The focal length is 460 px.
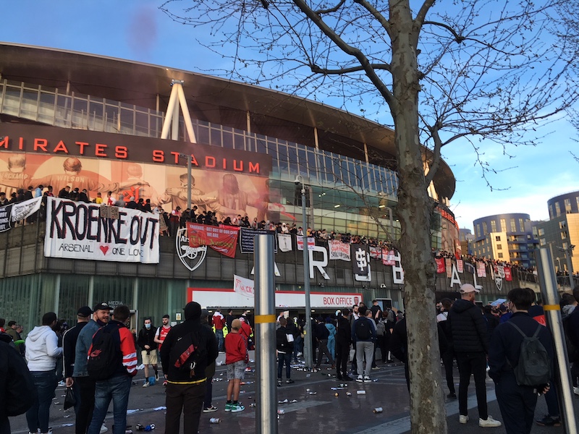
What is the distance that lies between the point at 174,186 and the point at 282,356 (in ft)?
79.8

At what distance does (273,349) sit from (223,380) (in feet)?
37.3

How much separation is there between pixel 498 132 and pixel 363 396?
650 centimetres

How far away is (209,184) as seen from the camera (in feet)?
116

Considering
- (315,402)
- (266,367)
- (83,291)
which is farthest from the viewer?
(83,291)

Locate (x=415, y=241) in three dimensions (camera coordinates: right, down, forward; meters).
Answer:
(1.29, 0.26, 4.69)

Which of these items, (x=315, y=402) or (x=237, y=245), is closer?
(x=315, y=402)

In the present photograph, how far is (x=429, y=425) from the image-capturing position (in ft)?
14.3

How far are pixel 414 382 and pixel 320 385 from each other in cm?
798

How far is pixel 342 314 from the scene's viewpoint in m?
12.6

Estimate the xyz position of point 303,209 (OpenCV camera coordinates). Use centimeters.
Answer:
(58, -31, 1883)

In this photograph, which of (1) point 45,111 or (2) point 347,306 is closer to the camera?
(2) point 347,306

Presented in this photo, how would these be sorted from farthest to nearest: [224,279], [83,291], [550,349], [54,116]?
[54,116]
[224,279]
[83,291]
[550,349]

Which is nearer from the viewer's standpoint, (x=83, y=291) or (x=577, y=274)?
(x=83, y=291)

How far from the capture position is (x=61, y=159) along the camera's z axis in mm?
31734

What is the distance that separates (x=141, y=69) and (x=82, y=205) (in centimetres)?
2156

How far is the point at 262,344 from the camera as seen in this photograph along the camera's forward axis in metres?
3.63

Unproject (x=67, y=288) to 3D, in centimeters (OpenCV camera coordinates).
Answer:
(-981, 315, 2017)

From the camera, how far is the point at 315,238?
96.5 ft

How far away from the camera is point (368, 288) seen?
32.6m

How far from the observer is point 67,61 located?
117ft

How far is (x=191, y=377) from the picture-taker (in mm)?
5211

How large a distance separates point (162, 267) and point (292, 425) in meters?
16.9
